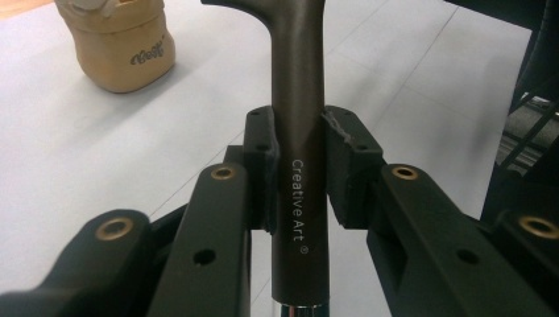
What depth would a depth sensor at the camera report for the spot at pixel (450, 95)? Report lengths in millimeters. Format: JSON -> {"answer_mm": 315}
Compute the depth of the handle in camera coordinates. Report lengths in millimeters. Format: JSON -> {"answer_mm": 92}
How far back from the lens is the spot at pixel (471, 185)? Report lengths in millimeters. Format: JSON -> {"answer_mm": 247}
